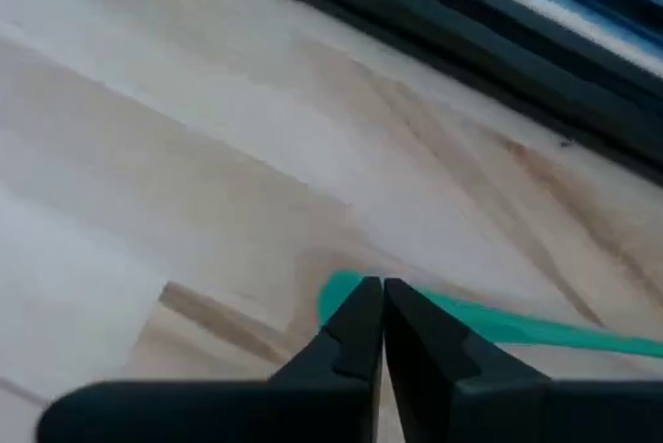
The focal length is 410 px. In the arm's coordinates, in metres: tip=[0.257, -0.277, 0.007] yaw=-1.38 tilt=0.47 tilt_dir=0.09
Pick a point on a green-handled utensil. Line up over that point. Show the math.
Green-handled utensil: pixel (515, 326)
Going straight down, the gripper lands at: (379, 295)
Gap right in the picture: about 0.045 m
Gap up in the picture: about -0.010 m
Picture right, in the arm's axes = (cos(yaw), sin(yaw)) = (cos(-1.38), sin(-1.38)) = (0.190, -0.982)
Picture up, in the arm's axes = (-sin(yaw), cos(yaw)) = (0.982, 0.190)
Move = gap right * picture right + gap up * picture up = 0.045 * (0.190, -0.982) + (-0.010) * (0.982, 0.190) = (-0.001, -0.046) m
Target = tip + move = (0.257, -0.277) + (-0.001, -0.046) = (0.256, -0.323) m
Length of the move = sqrt((-0.001)^2 + (-0.046)^2) = 0.046 m
Lined up to begin with (within 0.02 m)? 0.046 >= 0.02, so no
